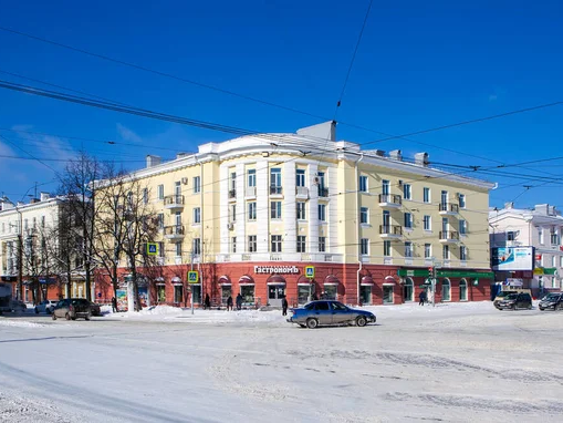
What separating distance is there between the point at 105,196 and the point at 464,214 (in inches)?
1396

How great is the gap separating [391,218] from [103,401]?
4747 centimetres

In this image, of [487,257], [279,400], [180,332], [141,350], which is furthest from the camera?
[487,257]

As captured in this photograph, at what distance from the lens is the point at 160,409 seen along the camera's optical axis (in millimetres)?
9823

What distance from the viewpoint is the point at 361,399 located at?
1094 cm

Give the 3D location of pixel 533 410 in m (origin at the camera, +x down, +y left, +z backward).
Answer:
(3.25, -4.13, -10.08)

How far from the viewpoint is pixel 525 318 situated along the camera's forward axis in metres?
35.8

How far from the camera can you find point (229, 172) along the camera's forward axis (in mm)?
51801

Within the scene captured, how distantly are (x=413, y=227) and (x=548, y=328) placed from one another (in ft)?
100

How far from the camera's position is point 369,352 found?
1823cm

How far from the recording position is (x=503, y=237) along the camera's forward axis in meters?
73.6

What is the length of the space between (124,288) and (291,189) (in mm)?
19996

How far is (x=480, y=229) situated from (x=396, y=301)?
50.1 feet

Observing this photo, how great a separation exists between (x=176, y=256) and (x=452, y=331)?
112 feet

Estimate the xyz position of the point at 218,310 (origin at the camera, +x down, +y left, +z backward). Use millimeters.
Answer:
(7562, 4819, -46956)

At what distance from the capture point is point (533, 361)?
1586 centimetres

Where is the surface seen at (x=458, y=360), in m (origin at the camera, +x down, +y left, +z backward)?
(3.92, -4.67, -16.23)

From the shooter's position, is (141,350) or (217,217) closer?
(141,350)

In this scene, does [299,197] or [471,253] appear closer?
[299,197]

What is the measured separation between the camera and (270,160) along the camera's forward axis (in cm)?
4978

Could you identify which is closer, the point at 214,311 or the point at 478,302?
the point at 214,311

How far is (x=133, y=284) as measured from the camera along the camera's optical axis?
49874 millimetres

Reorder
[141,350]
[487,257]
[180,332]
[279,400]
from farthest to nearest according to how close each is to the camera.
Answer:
1. [487,257]
2. [180,332]
3. [141,350]
4. [279,400]
